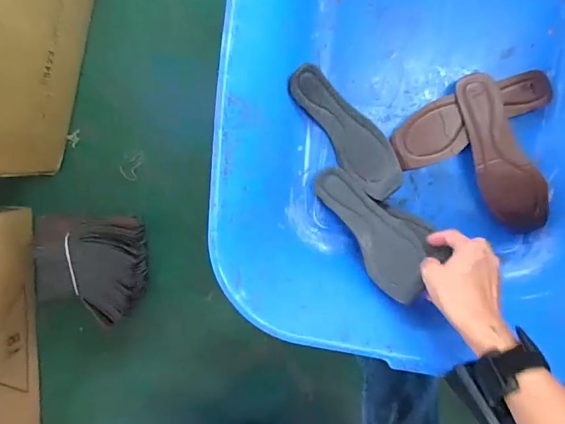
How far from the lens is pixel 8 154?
890 mm

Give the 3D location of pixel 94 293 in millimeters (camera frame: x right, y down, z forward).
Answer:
(-444, 193, 1002)

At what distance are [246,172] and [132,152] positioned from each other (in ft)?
2.052

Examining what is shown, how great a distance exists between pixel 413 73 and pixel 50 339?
111.1 cm

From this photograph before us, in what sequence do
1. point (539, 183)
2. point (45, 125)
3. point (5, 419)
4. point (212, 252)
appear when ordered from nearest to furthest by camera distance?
point (212, 252) → point (539, 183) → point (45, 125) → point (5, 419)

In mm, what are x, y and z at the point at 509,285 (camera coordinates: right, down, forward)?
(317, 102, 617)

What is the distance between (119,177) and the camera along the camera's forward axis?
1087mm

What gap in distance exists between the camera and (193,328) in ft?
4.012

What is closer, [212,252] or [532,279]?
[212,252]

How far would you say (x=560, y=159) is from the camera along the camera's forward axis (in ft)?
1.911

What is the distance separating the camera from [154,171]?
1086mm

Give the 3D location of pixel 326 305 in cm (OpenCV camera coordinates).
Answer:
(5.3, 11.4, 52.9)

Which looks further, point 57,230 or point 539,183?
point 57,230

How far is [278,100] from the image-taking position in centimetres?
56.7

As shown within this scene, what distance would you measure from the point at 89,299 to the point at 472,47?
0.930 meters

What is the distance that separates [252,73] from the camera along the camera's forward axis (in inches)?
20.18

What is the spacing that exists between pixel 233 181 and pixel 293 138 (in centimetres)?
13.6

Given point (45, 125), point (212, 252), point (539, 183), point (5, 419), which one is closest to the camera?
point (212, 252)

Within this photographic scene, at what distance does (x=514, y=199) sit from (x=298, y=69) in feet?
1.081

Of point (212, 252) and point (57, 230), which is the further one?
point (57, 230)

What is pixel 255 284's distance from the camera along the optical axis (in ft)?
1.704

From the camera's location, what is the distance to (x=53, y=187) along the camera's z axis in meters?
1.073

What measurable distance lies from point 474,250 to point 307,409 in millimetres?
803
